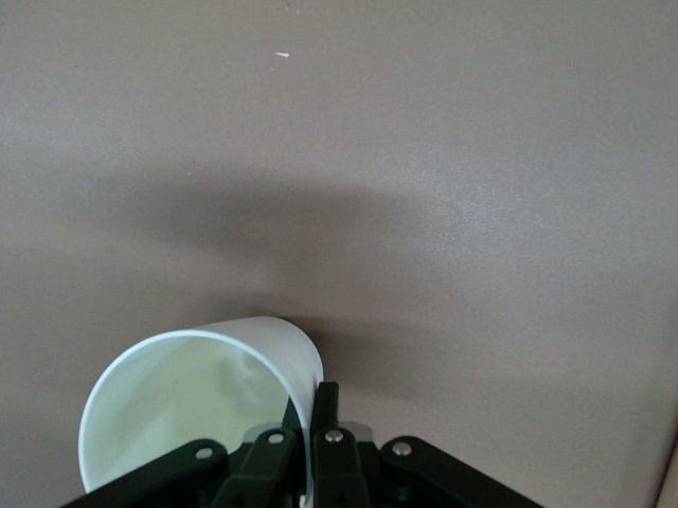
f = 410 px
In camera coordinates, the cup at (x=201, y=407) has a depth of 189 mm.
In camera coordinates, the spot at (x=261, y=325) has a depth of 176 mm.
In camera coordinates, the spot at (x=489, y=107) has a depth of 187 mm.
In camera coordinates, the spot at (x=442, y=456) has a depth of 106 mm.
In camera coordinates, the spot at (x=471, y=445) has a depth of 203 mm.
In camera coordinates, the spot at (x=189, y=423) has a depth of 179 mm.
